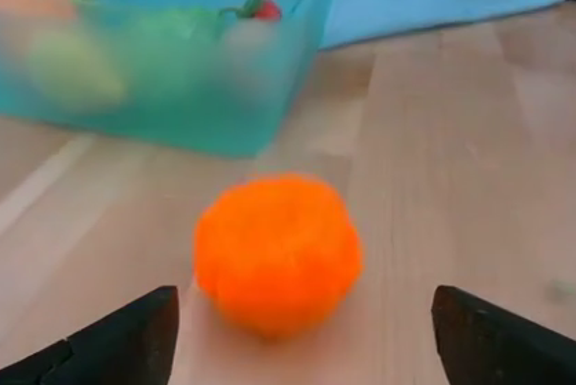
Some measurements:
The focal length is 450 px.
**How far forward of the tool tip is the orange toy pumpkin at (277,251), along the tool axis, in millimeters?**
14

